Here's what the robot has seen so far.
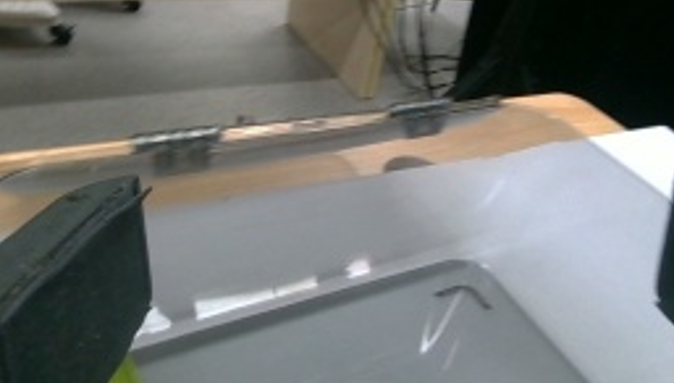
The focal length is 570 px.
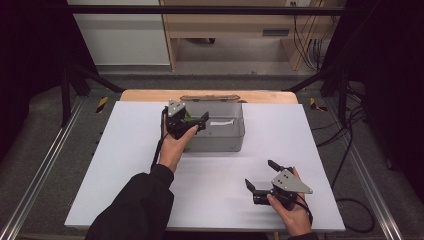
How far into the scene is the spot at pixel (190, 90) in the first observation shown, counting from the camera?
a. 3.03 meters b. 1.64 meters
b
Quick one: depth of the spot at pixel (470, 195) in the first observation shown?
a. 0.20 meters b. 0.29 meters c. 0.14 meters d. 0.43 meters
b
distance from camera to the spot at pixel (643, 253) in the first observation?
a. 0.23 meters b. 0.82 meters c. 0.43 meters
a
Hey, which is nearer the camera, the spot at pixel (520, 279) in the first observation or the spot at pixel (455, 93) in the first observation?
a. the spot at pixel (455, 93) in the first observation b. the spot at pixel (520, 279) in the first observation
b
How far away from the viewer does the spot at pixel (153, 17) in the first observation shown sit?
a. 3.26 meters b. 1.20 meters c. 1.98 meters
c
